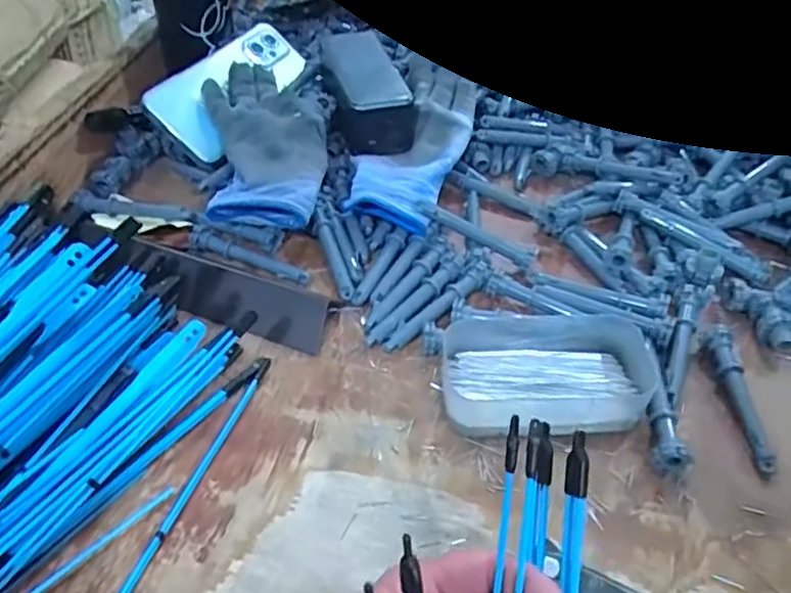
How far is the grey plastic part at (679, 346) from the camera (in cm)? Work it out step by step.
Edges: (701, 249), (662, 475)
Actual size ~ 14.2 cm
Size in the image = sqrt((701 - 662)**2 + (475 - 249)**2) = 229 px
Focal length ~ 640 px
Depth = focal length * actual size / size in the image = 640 * 14.2 / 229 = 39.7 cm
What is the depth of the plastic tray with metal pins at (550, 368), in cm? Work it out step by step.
Edges: (440, 379), (661, 375)
Actual size ~ 13.2 cm
Size in the image = sqrt((661 - 440)**2 + (379 - 375)**2) = 221 px
Depth = focal length * actual size / size in the image = 640 * 13.2 / 221 = 38.2 cm
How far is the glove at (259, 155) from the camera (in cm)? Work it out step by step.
Edges: (259, 65), (259, 225)
Actual size ~ 12.3 cm
Size in the image = 225 - 65 = 160 px
Depth = focal length * actual size / size in the image = 640 * 12.3 / 160 = 49.2 cm
